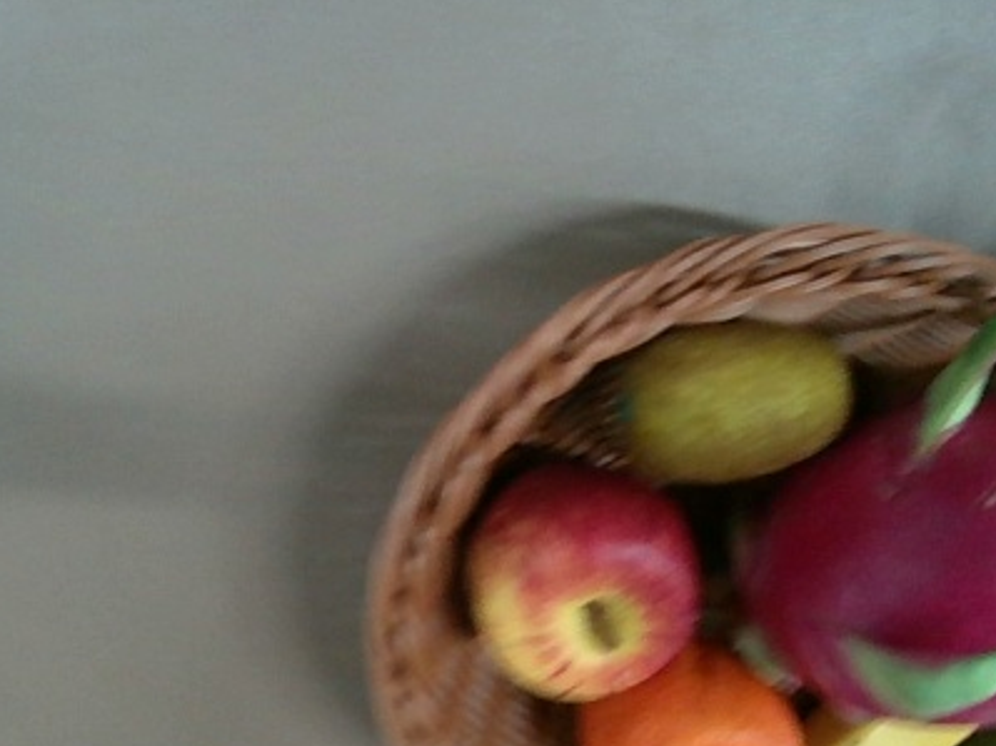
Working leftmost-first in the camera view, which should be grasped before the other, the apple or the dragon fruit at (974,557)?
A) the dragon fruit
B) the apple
B

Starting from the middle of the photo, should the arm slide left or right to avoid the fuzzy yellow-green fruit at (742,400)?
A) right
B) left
B

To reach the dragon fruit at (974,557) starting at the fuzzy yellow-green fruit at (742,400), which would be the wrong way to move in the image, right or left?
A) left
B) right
A

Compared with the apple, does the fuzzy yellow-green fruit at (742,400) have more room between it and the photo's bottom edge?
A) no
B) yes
B

